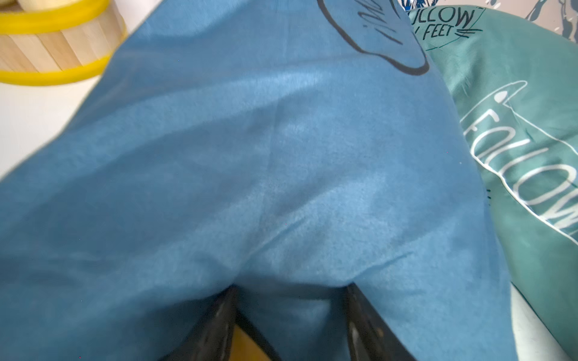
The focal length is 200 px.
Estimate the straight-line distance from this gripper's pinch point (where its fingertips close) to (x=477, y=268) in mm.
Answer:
91

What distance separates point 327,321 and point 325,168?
61 mm

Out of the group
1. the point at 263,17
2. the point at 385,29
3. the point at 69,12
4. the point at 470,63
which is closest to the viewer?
the point at 263,17

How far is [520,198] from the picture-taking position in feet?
0.542

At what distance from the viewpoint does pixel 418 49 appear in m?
0.165

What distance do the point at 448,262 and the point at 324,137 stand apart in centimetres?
7.8

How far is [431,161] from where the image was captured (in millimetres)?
106

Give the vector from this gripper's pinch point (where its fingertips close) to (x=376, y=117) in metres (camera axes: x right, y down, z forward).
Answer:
(0.045, -0.079, 0.008)

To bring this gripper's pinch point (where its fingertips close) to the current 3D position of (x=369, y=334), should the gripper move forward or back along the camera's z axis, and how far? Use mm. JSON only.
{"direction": "back", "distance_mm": 28}

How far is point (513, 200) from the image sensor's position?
16.4 centimetres

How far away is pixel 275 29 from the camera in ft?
0.415

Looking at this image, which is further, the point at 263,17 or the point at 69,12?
the point at 69,12

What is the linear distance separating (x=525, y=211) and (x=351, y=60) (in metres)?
0.181

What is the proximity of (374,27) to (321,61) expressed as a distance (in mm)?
88

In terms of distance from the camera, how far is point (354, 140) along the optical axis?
9.4 cm

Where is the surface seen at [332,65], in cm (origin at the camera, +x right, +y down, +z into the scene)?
(2.4, -5.5, 10.8)

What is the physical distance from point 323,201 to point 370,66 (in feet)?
0.277

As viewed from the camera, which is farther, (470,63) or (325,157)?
(470,63)

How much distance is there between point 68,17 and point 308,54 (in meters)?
0.254

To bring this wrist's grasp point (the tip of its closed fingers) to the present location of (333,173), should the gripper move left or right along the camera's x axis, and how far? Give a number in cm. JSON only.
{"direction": "right", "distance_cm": 2.0}

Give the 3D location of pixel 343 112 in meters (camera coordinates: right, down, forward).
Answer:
(0.027, -0.029, 0.098)

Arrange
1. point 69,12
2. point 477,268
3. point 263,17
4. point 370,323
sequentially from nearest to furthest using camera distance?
point 370,323 → point 477,268 → point 263,17 → point 69,12

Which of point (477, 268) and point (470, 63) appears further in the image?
point (470, 63)

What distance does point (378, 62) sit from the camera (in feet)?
0.409

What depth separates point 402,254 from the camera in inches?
3.46

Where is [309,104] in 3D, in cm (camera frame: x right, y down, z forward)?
(1.0, -3.2, 9.5)

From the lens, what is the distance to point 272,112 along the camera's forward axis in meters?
0.091
